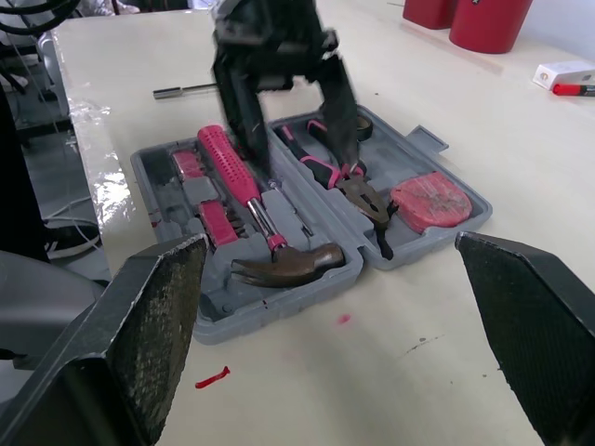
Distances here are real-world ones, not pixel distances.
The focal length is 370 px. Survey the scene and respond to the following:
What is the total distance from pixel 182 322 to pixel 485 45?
0.70 meters

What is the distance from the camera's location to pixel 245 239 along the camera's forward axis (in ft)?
0.83

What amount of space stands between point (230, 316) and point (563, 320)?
17.2cm

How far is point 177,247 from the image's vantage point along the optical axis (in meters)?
0.08

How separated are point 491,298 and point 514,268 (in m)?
0.01

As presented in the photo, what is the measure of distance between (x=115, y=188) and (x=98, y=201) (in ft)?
0.07

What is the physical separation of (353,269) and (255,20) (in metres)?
0.16

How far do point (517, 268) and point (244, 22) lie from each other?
0.19m

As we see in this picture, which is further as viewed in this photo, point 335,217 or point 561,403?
point 335,217

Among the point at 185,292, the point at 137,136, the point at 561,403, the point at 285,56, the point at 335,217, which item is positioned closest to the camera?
the point at 561,403

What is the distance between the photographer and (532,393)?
0.230 ft

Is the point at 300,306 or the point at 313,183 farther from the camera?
the point at 313,183

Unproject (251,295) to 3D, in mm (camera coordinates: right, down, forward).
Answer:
(-29, 45, 233)

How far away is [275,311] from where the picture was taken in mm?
216

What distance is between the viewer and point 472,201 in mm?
293

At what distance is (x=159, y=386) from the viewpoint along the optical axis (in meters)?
0.07

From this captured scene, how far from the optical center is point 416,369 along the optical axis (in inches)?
8.58

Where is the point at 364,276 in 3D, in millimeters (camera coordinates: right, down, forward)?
(48, 37, 258)

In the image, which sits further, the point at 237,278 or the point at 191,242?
the point at 237,278

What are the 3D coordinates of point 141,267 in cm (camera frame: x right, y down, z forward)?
(-3.0, 0.8, 7.0)

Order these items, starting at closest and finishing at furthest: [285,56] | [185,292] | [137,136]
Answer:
1. [185,292]
2. [285,56]
3. [137,136]

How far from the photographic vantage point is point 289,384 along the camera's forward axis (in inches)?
8.14

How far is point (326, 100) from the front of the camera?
0.23m
